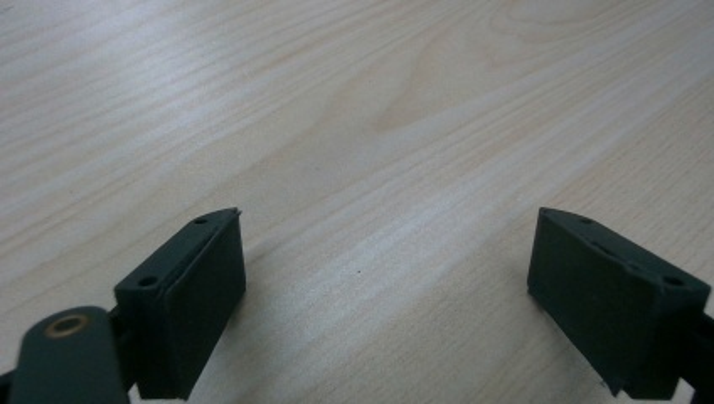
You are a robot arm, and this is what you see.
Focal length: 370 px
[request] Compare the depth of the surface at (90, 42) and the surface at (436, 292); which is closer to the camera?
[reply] The surface at (436, 292)
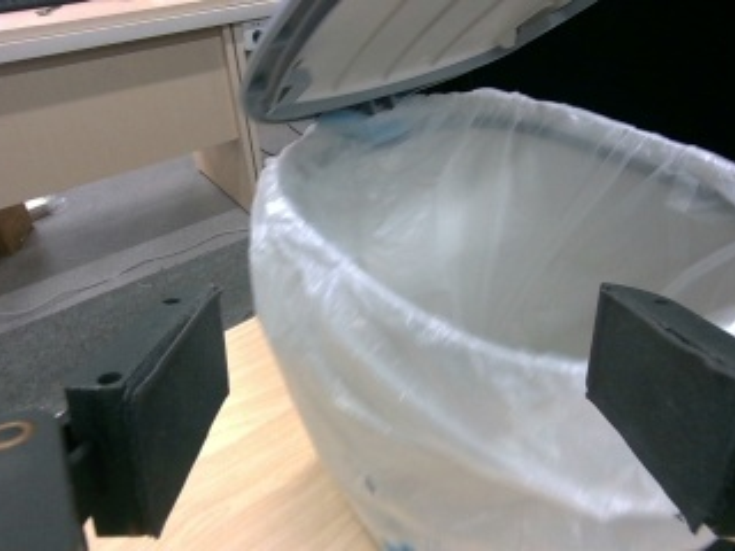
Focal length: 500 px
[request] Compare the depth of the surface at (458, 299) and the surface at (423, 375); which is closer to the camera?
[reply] The surface at (423, 375)
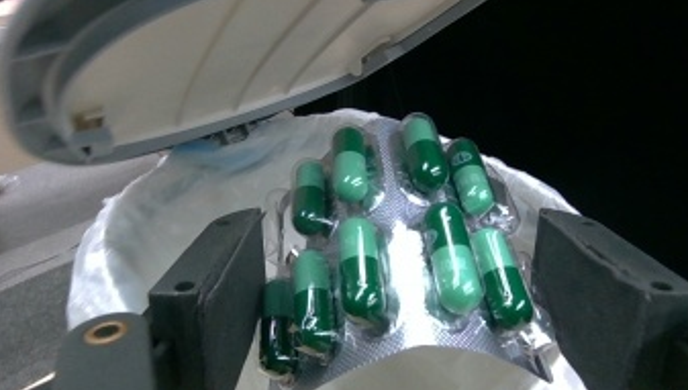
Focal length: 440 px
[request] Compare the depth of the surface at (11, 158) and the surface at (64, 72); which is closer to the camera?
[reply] The surface at (64, 72)
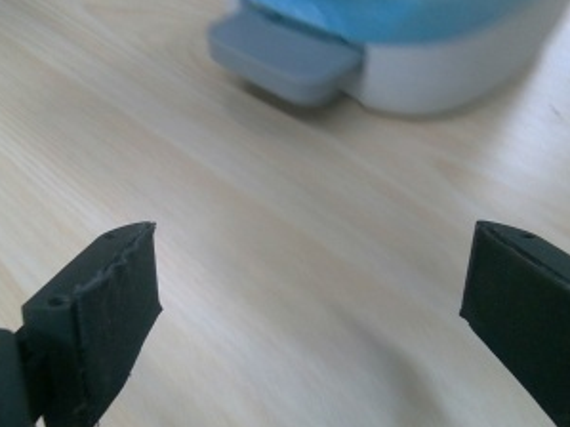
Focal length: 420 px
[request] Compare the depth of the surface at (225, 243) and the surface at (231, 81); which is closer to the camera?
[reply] The surface at (225, 243)
